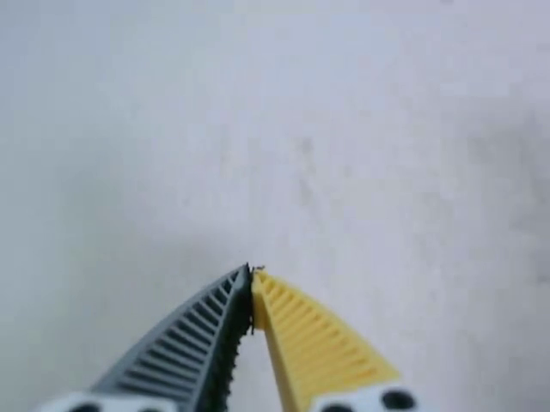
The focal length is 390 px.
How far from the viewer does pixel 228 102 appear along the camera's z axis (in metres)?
0.218

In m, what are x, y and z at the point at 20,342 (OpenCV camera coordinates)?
(-0.114, 0.060, 0.173)

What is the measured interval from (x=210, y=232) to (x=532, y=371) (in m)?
0.144

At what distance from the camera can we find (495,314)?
15.8cm

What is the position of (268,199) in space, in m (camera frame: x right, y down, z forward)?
(-0.004, -0.004, 0.190)

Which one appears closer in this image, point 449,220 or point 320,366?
point 320,366

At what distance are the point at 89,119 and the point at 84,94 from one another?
0.064 ft

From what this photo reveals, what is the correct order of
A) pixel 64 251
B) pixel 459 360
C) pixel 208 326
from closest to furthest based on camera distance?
pixel 208 326, pixel 459 360, pixel 64 251

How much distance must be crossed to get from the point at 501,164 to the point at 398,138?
49 mm

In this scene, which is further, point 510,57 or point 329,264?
point 510,57

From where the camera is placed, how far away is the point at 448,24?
0.227m

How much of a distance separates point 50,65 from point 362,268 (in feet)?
0.731

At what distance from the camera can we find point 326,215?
184mm

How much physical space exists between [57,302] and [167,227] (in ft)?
0.194

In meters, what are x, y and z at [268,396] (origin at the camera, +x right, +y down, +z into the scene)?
(-0.003, 0.075, 0.154)

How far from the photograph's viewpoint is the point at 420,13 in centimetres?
23.3

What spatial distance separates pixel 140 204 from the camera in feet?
0.642

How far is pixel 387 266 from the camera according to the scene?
0.171 meters

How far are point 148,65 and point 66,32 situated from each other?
68mm

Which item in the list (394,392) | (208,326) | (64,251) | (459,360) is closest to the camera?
(394,392)

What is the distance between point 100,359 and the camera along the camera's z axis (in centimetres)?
16.6

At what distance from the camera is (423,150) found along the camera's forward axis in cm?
19.4

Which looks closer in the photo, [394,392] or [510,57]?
[394,392]
